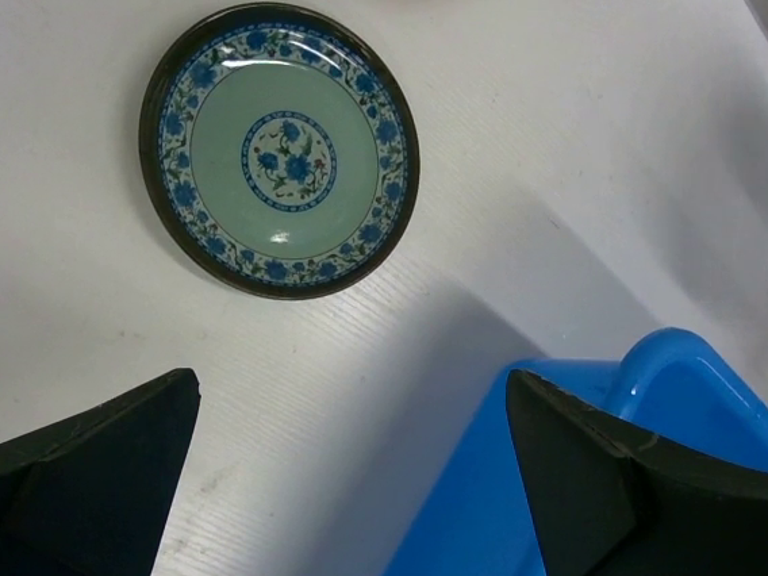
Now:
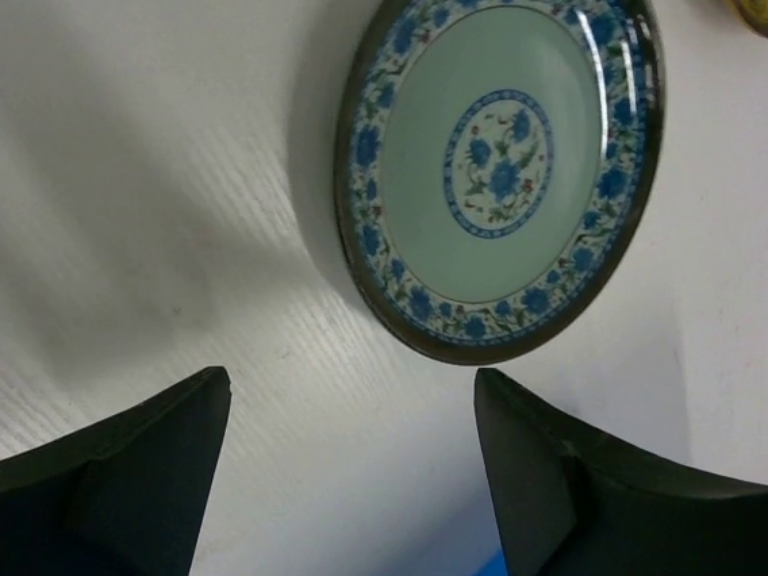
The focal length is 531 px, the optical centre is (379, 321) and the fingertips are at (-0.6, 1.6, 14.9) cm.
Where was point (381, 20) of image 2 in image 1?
[146, 127]
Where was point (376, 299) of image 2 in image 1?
[236, 280]
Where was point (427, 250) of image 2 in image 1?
[264, 235]
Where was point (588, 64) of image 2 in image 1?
[318, 69]
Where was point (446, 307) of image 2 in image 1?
[299, 265]
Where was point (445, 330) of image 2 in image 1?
[302, 279]
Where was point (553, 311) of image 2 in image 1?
[385, 235]
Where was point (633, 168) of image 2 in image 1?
[393, 115]
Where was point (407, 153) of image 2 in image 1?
[215, 185]
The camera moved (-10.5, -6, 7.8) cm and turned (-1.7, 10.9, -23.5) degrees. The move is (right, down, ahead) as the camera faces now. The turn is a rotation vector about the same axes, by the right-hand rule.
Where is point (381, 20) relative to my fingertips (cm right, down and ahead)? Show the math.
Match in image 1: (146, 127)
Lens distortion: small
Without the rotation = (146, 127) rotated by (1.7, -10.9, 23.5) degrees = (128, -17)
Shift in x = 128 - 381 = -253 px
Pixels from centre = 128 - 379 = -251 px
Depth = (focal length * move right - pixels from centre * move ahead) / shift = (531 * (-10.5) - (-251) * 7.8) / (-253) = (-5575.5 - (-1957.8)) / (-253) = -3617.7 / (-253) = 14.3 cm
Right of the camera = (x - centre x) * depth / focal length = (381 - 379) * 14.3 / 531 = 0.1 cm
Down from the camera = (y - centre y) * depth / focal length = (20 - 321) * 14.3 / 531 = -8.1 cm
From the fingertips = (right, down, depth) - fingertips = (0.1, -8.1, 14.3) - (-0.6, 1.6, 14.9) = (0.7, -9.7, -0.6) cm
Between the fingers? no
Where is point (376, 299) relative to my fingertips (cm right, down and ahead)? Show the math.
Match in image 1: (236, 280)
Lens distortion: small
Without the rotation = (236, 280) rotated by (1.7, -10.9, 23.5) degrees = (157, 182)
Shift in x = 157 - 376 = -219 px
Pixels from centre = 157 - 379 = -222 px
Depth = (focal length * move right - pixels from centre * move ahead) / shift = (531 * (-10.5) - (-222) * 7.8) / (-219) = (-5575.5 - (-1731.6)) / (-219) = -3843.9 / (-219) = 17.6 cm
Right of the camera = (x - centre x) * depth / focal length = (376 - 379) * 17.6 / 531 = -0.1 cm
Down from the camera = (y - centre y) * depth / focal length = (299 - 321) * 17.6 / 531 = -0.7 cm
From the fingertips = (right, down, depth) - fingertips = (-0.1, -0.7, 17.6) - (-0.6, 1.6, 14.9) = (0.5, -2.3, 2.7) cm
Between the fingers? no
